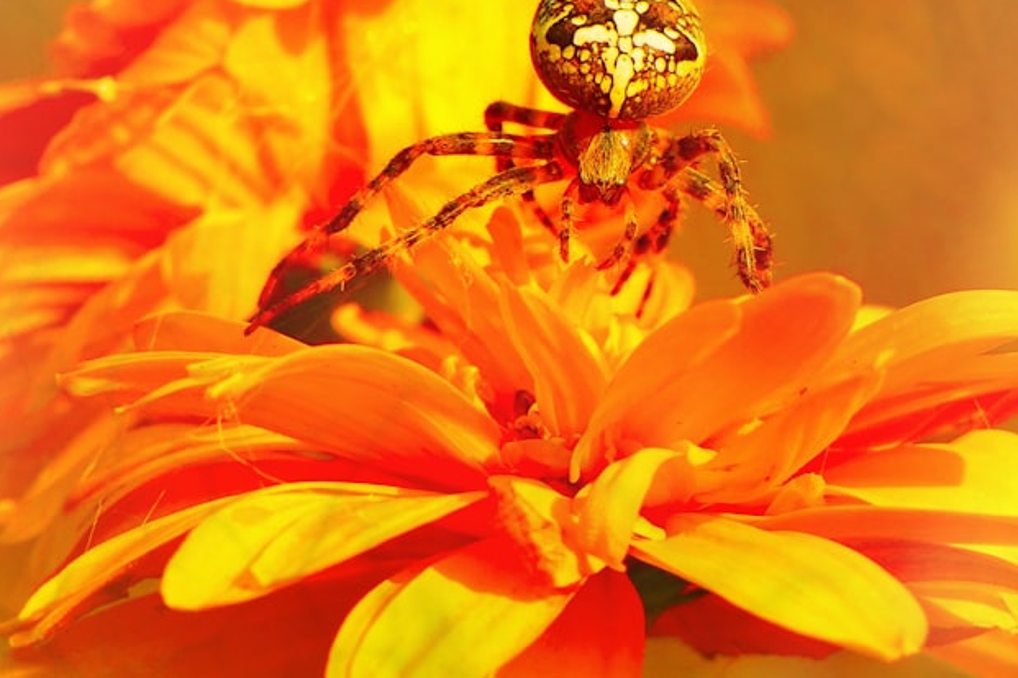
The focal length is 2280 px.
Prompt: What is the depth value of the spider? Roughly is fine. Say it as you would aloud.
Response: fourteen centimetres

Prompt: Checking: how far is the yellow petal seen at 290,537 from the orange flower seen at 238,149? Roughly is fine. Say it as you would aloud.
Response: three centimetres

